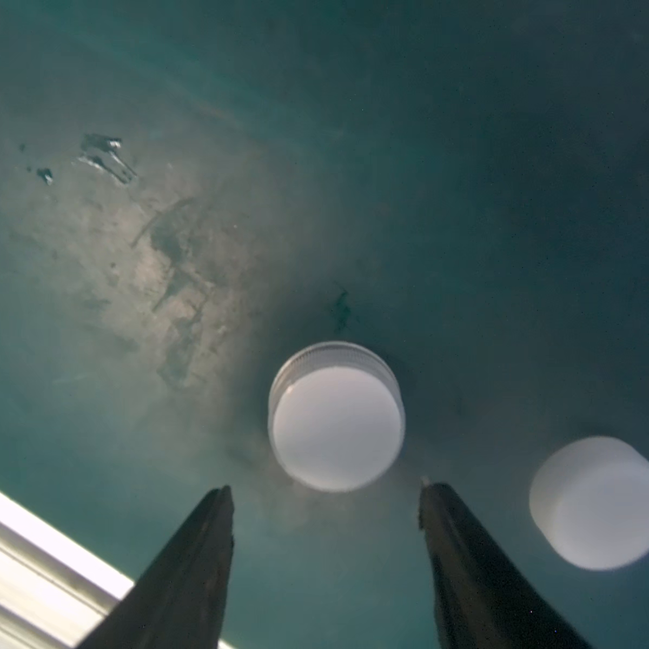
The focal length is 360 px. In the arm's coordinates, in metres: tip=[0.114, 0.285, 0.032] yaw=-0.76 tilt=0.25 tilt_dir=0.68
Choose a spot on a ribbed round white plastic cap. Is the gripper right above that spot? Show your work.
Ribbed round white plastic cap: pixel (335, 419)
Spot straight below the gripper: (322, 488)
Offset right in the image: about 0.004 m
Offset up in the image: about 0.020 m
Image right, in the arm's axes = (cos(yaw), sin(yaw)) = (cos(-0.76), sin(-0.76)) = (0.725, -0.689)
Image up, in the arm's axes = (-sin(yaw), cos(yaw)) = (0.689, 0.725)
Move = offset right * image right + offset up * image up = 0.004 * (0.725, -0.689) + 0.020 * (0.689, 0.725) = (0.017, 0.012) m
Target = tip + move = (0.114, 0.285) + (0.017, 0.012) = (0.131, 0.297) m
Distance to move = sqrt(0.017^2 + 0.012^2) = 0.021 m
Lined up (within 0.02 m)? 0.021 >= 0.02, so no
